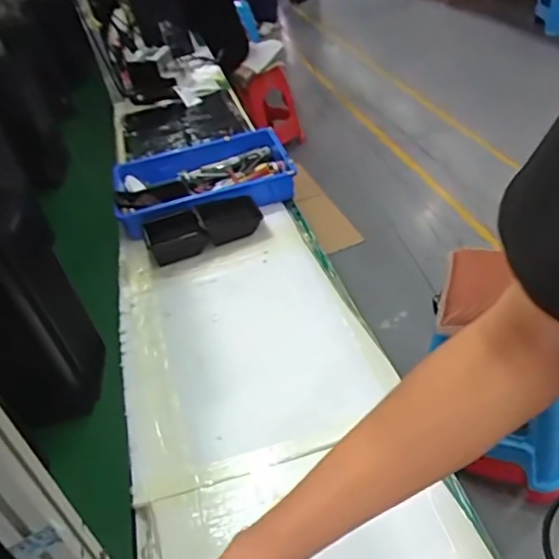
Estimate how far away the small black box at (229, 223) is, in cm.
134.9
